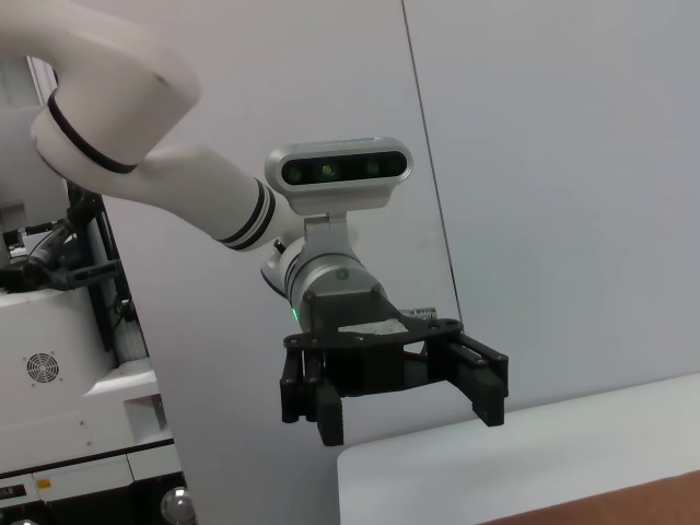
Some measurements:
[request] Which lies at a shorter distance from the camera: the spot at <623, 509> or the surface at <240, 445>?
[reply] spot at <623, 509>
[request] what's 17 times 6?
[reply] 102
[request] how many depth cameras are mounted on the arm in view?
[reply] There is one camera mounted on the arm.
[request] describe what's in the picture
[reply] A white robot arm with a silver camera and a black gripper reaches in front of a pale panelled wall, with white equipment off to the left.
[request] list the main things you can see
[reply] A white robot arm, a silver camera, a black gripper, pale wall panels, a white surface, a brown surface at the bottom right and some white equipment on the left.
